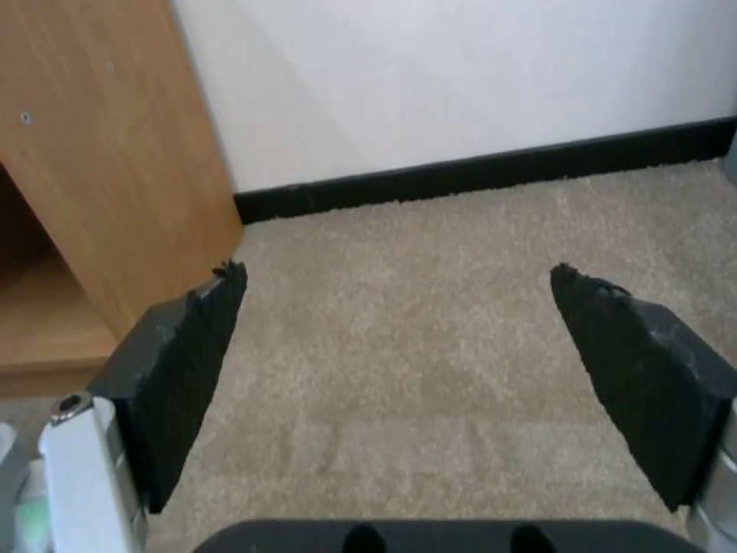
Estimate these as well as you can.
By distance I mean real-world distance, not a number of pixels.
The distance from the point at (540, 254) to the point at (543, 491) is 0.28 metres.
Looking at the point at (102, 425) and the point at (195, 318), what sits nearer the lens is the point at (102, 425).
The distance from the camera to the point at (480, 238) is 0.59 metres.
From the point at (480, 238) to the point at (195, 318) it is 0.54 metres.
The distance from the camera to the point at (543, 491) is 0.34 metres.
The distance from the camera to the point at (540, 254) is 0.54 metres.
